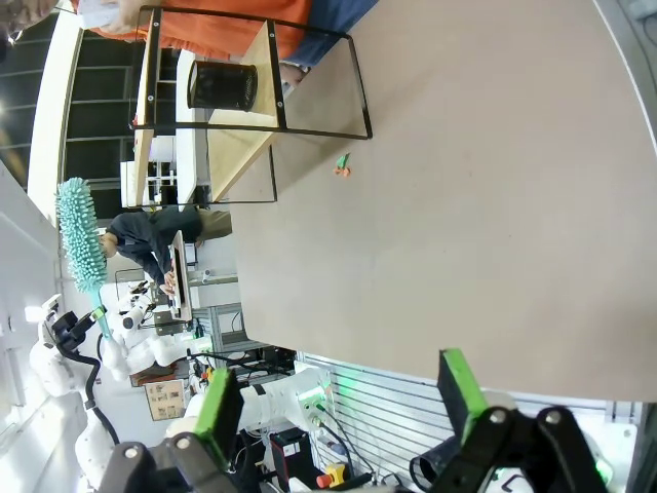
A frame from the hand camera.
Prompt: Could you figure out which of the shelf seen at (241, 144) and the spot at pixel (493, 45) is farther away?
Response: the shelf seen at (241, 144)

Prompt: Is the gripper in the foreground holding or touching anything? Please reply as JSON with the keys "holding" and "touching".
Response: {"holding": null, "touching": null}

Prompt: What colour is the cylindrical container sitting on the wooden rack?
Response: The cylindrical container is black.

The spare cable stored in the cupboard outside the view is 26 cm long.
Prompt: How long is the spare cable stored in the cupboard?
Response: 26 cm

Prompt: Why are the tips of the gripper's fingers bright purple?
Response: The gripper's fingertips are actually bright green, not purple.

